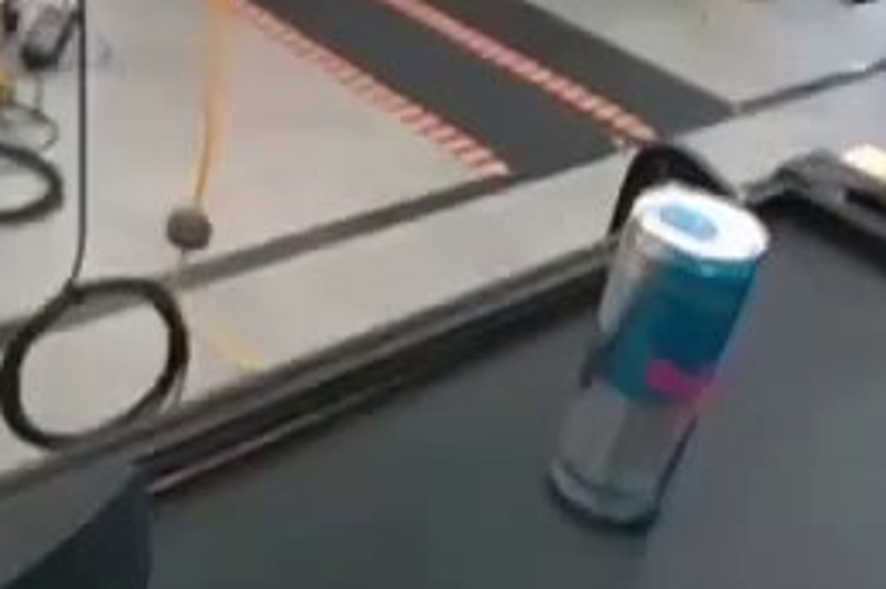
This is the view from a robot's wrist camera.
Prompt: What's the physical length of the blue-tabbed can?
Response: 14.5 centimeters

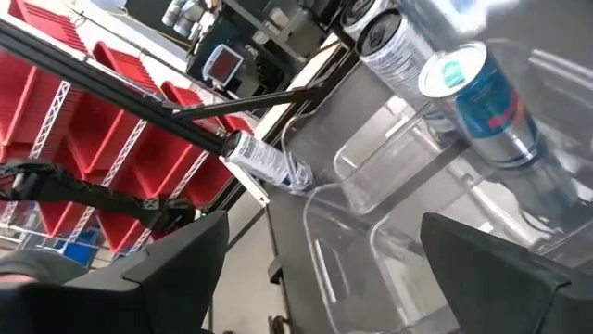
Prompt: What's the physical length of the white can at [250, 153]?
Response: 16.7 centimeters

